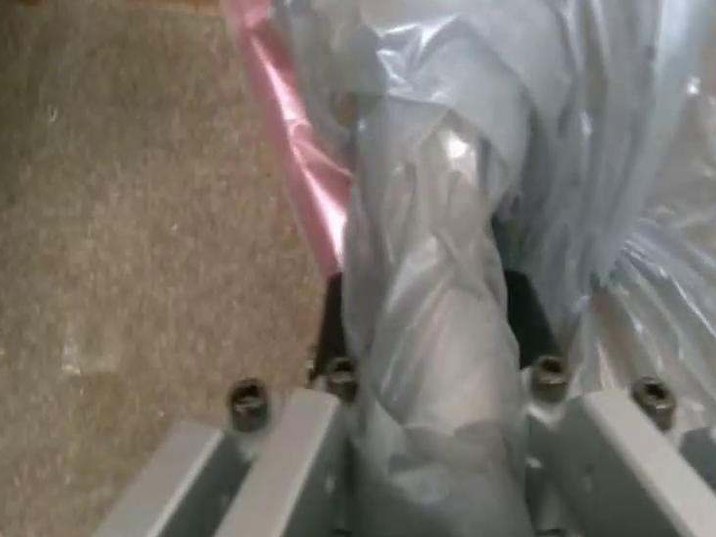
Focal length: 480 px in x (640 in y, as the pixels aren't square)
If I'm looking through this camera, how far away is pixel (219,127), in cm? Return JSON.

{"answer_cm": 37.7}

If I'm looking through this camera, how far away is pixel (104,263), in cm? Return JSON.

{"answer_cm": 33.7}

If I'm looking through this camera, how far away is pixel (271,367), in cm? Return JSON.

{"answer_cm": 32.5}

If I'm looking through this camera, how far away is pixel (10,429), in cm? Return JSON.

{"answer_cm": 30.0}

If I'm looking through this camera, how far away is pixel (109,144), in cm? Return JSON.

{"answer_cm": 36.3}

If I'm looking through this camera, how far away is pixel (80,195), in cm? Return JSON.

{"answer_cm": 35.0}

